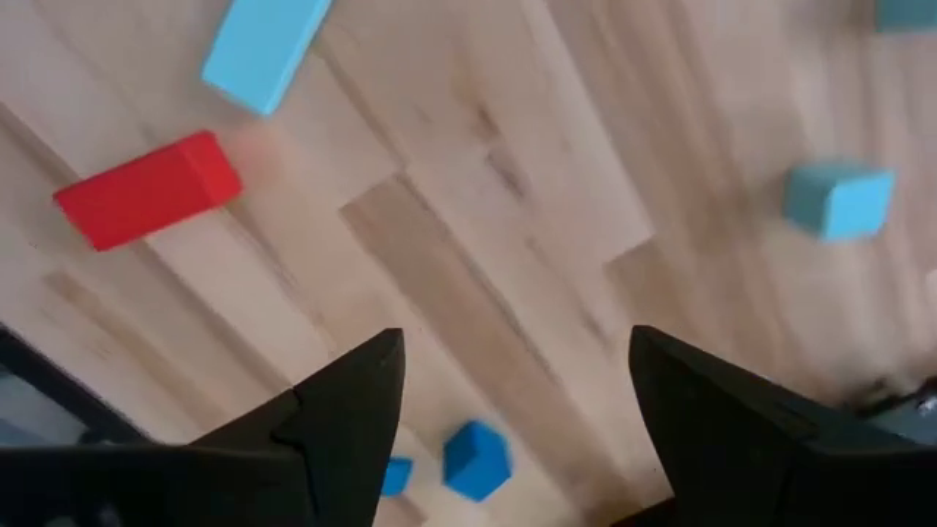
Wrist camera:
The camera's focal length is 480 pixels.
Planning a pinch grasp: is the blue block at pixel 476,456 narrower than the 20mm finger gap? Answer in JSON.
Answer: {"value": false}
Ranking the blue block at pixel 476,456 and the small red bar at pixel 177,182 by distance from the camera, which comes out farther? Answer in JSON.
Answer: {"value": "blue block"}
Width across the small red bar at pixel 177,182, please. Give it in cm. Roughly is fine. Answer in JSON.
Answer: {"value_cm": 3}
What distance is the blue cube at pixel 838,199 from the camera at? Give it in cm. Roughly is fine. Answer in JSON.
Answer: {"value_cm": 22}
